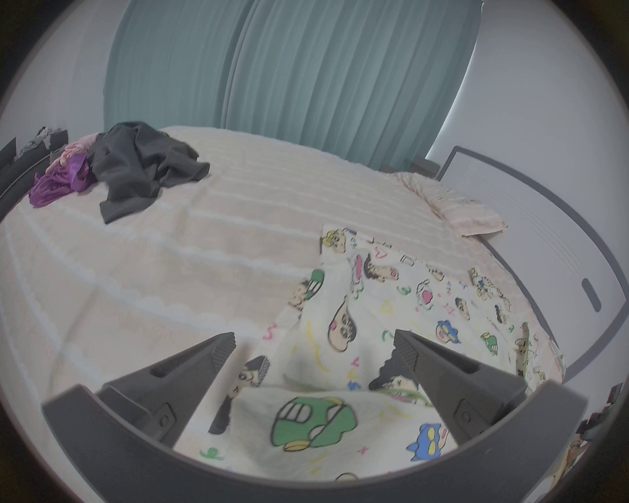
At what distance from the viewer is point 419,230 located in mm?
438

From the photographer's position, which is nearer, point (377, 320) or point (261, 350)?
point (261, 350)

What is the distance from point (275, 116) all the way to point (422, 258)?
137.1 cm

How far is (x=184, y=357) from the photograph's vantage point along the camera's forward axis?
2.04 inches

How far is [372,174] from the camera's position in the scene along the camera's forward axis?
0.895 m

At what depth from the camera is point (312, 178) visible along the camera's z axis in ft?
1.563

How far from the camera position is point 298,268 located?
7.80 inches

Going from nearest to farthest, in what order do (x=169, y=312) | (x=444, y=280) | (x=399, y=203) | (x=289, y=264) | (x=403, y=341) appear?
(x=403, y=341) < (x=169, y=312) < (x=289, y=264) < (x=444, y=280) < (x=399, y=203)

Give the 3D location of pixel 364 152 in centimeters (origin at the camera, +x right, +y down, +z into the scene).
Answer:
(42.5, -83.3, 127.2)

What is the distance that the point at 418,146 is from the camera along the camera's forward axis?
124.9 cm

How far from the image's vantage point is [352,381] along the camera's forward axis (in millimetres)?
117

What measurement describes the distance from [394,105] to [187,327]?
1.690m

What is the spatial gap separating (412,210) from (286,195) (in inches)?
19.23

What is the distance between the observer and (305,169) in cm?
54.3

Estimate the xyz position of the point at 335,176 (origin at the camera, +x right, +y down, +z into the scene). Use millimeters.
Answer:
(81, -277, 589)

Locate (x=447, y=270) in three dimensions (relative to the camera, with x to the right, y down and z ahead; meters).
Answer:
(0.294, 0.041, 0.314)

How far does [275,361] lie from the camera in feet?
0.383

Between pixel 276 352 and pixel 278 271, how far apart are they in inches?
3.41

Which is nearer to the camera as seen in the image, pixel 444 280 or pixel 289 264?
pixel 289 264

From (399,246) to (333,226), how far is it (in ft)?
0.480

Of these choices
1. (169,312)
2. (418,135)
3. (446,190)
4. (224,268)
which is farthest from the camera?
(418,135)

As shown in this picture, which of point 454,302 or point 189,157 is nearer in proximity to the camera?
point 454,302

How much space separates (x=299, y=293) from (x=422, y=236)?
1.343 ft
